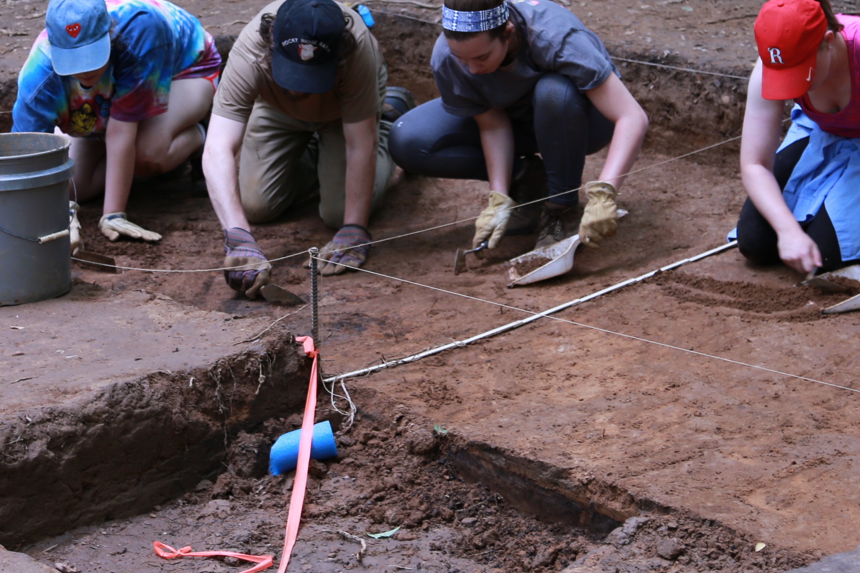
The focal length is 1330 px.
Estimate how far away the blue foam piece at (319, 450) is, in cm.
327.7
